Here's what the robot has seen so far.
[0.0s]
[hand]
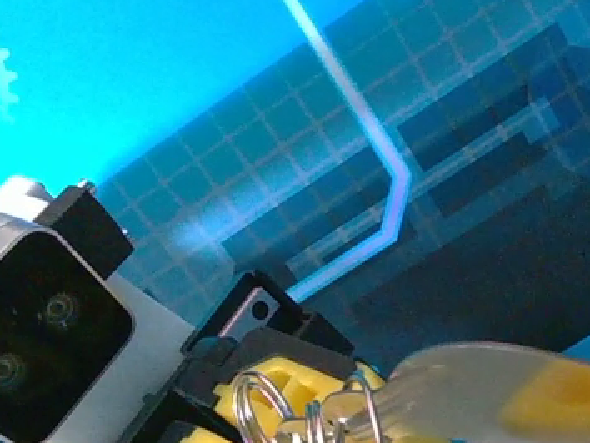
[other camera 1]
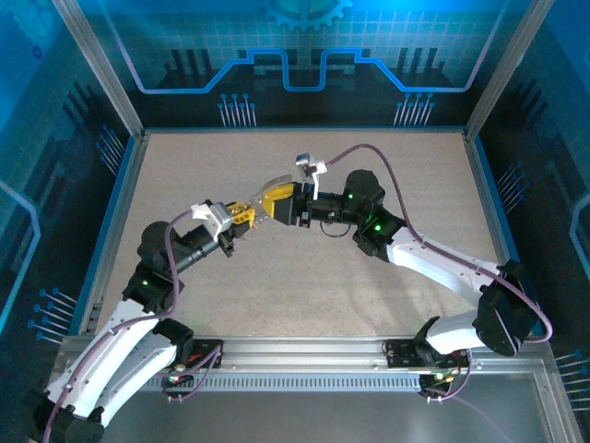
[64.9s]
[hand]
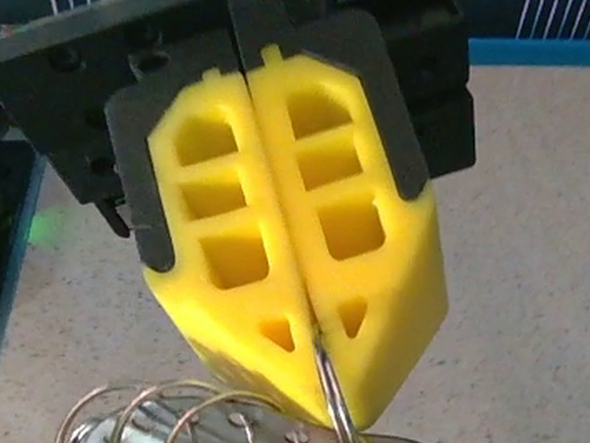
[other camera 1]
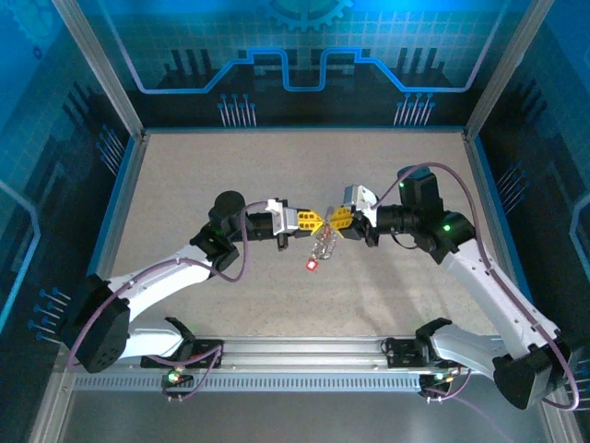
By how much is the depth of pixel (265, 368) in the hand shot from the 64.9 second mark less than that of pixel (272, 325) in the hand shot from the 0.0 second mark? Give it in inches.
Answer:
4.1 inches
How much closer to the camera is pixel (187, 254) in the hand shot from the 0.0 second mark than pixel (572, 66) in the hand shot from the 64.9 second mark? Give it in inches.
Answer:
5.1 inches
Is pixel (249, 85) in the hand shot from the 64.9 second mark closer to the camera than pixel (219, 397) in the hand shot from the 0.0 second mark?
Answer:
Yes
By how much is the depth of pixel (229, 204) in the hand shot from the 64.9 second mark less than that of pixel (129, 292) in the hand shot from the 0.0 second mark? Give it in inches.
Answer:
2.6 inches
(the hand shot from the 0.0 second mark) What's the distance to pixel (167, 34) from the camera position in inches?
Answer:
23.8 inches
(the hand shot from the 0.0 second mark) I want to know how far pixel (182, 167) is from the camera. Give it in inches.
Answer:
25.1 inches
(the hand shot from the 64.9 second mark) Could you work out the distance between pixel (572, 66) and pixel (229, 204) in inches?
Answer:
30.7 inches
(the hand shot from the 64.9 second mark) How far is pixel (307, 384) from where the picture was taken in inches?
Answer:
3.9 inches
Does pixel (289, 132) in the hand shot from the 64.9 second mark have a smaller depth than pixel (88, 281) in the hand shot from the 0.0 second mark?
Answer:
Yes
